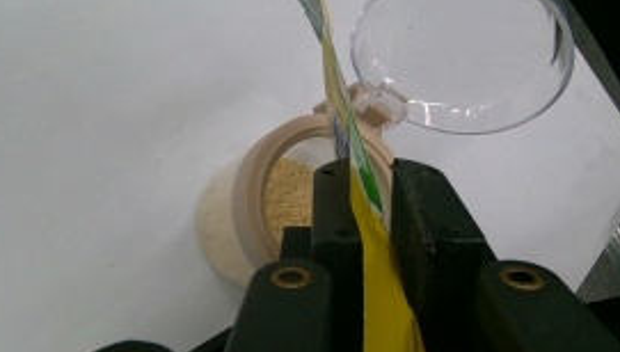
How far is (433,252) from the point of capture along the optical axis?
79 millimetres

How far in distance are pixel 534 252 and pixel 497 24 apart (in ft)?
0.813

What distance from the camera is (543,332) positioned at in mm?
61

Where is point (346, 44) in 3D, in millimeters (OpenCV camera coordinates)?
(25, -89, 339)

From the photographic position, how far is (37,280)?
241 mm

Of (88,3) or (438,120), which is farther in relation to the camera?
(88,3)

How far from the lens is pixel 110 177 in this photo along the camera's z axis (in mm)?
263

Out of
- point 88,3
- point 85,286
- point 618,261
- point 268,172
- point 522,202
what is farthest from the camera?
point 618,261

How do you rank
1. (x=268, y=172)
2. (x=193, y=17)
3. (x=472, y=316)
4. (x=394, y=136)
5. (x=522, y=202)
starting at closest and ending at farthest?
(x=472, y=316) < (x=268, y=172) < (x=193, y=17) < (x=394, y=136) < (x=522, y=202)

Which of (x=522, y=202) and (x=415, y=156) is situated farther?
(x=522, y=202)

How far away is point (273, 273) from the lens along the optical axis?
0.076 m

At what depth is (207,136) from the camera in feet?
0.946

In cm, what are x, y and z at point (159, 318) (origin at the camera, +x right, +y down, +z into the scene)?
(-7.9, 7.5, 26.0)

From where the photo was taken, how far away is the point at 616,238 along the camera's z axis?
1.324 metres

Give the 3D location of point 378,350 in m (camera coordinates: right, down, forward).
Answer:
(0.011, 0.027, 0.076)

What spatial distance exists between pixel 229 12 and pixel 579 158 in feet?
0.996

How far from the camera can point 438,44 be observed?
0.645 ft

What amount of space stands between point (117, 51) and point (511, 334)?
26.7cm

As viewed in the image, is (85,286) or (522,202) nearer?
(85,286)

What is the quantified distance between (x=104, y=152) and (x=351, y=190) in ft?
0.645

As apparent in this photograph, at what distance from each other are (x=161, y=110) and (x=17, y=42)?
7.6 cm

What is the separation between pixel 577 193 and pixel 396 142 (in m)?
0.174

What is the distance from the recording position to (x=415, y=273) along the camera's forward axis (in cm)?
8.5
